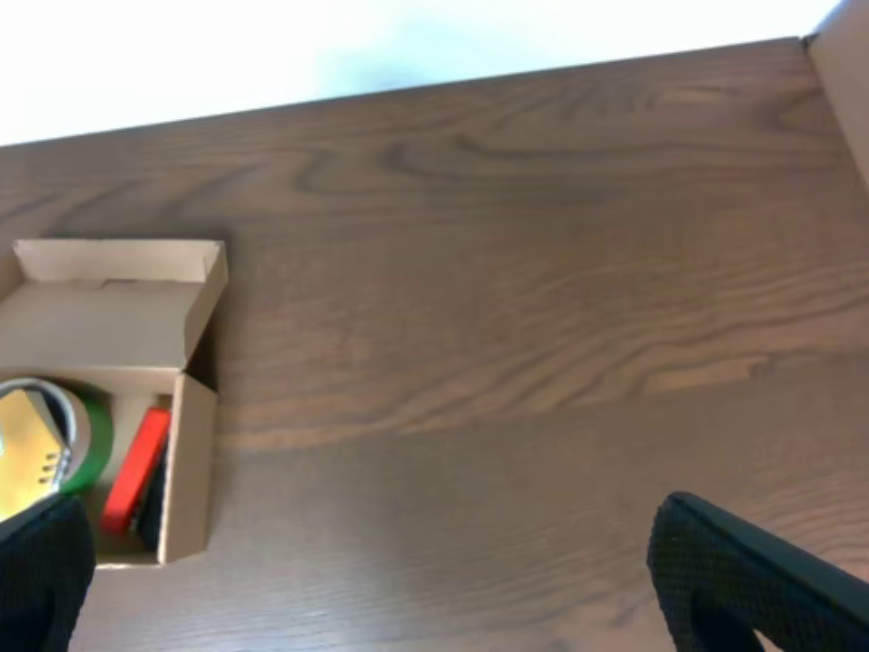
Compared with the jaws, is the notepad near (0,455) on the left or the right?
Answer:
left
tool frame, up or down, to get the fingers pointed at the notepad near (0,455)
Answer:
down
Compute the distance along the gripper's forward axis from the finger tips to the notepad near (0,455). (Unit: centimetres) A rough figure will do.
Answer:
27
